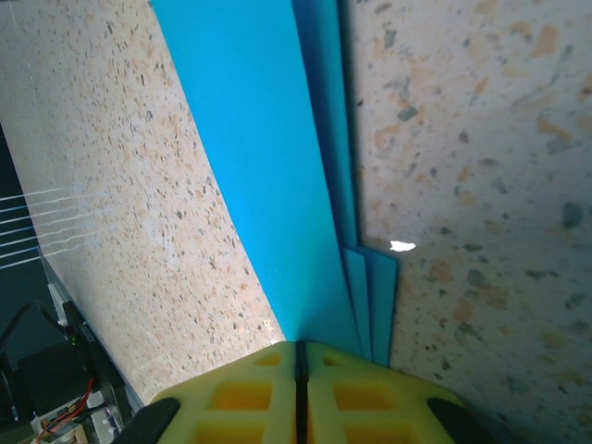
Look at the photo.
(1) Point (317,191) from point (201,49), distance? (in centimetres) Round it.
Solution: 5 centimetres
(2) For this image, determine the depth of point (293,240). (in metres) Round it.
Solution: 0.08 metres
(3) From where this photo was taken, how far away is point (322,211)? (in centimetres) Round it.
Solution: 7 centimetres
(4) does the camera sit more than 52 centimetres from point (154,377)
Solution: No
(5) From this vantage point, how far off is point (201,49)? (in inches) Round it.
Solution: 3 inches
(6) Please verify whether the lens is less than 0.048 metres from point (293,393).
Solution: No
